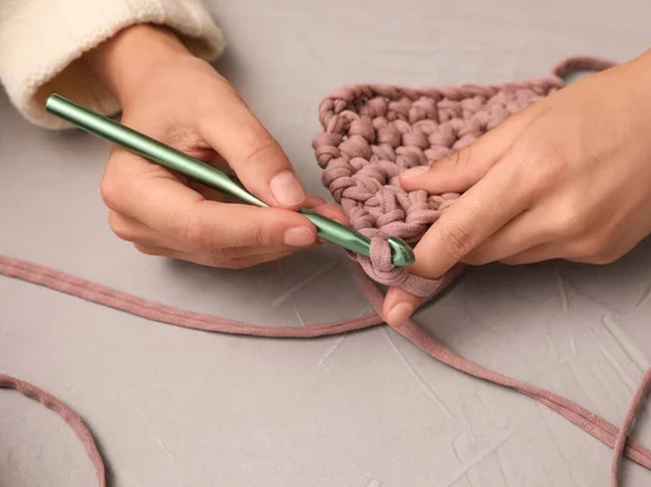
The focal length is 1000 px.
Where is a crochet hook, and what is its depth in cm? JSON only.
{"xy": [210, 175], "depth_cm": 37.6}
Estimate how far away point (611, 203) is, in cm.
39.5
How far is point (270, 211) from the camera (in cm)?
36.8
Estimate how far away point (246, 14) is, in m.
0.518
